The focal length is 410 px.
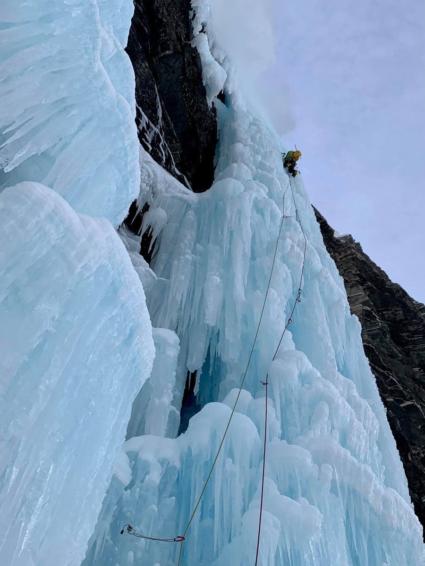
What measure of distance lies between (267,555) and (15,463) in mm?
1866

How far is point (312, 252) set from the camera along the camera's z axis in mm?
6672

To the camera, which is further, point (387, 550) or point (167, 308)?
point (167, 308)

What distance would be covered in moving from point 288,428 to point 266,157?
6088 mm

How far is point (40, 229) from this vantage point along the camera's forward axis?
1741mm

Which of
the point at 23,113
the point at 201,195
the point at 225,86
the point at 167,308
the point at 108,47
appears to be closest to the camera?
the point at 23,113

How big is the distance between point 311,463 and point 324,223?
11.3 m

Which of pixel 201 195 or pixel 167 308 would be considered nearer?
pixel 167 308

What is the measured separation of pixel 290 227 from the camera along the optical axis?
6.89m

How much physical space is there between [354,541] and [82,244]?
3.22 metres

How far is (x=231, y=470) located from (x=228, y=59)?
32.2ft

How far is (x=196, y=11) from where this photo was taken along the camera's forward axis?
8797 millimetres

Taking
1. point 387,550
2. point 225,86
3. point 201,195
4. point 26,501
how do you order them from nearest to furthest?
1. point 26,501
2. point 387,550
3. point 201,195
4. point 225,86

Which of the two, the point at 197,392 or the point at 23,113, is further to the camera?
the point at 197,392

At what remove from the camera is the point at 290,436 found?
3.90 metres

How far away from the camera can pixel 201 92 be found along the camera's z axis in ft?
29.6

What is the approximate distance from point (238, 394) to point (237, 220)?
2951mm

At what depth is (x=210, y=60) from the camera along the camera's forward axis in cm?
896

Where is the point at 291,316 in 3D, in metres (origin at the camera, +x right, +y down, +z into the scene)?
(1.11, 0.47, 5.75)

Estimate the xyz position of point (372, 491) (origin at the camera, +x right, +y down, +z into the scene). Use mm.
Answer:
(1347, 1751, 3447)

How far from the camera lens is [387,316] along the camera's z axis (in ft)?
40.9

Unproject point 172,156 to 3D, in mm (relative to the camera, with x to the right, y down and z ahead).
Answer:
(-813, -2573, 8359)

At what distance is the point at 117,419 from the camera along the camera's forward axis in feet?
7.93
